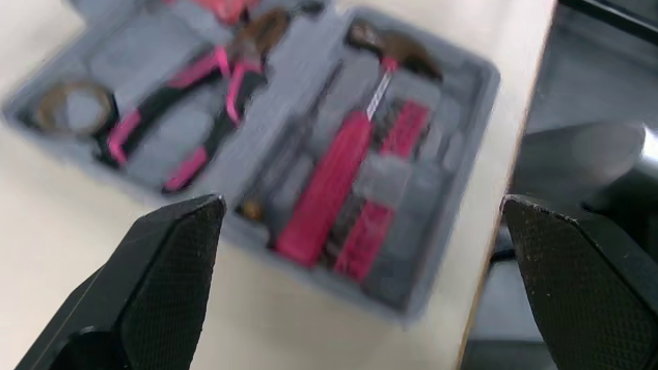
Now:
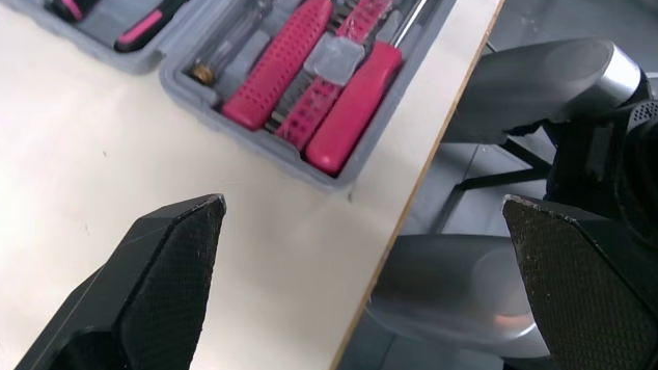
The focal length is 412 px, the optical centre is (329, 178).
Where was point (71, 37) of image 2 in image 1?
[116, 185]
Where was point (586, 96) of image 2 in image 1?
[628, 180]
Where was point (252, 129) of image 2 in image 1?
[308, 265]
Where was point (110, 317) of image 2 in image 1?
on the gripper
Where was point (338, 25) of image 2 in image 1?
[381, 143]
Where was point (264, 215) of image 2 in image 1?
[328, 361]
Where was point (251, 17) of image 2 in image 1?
[294, 144]
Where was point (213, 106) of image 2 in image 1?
[265, 243]
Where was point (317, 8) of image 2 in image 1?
[358, 128]
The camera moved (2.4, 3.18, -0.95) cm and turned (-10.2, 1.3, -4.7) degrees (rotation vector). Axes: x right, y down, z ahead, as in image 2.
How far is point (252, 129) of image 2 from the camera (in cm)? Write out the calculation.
In image 1: (308, 265)
Lens distortion: small
With the camera's turn undone = (308, 265) rotated by (10.2, -1.3, 4.7) degrees = (295, 188)
Disparity in y = 188 - 129 = 59 px
Pixels from centre = 188 - 178 = 10 px
Depth = (focal length × move down - pixels from centre × move ahead) / disparity = (412 × 3.18 - 10 × (-0.95)) / 59 = (1310.16 - (-9.5)) / 59 = 1319.66 / 59 = 22.4 cm
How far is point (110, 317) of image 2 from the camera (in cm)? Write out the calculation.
In image 1: it moves with the camera, so can't triangulate
Depth ≈ 5.6 cm
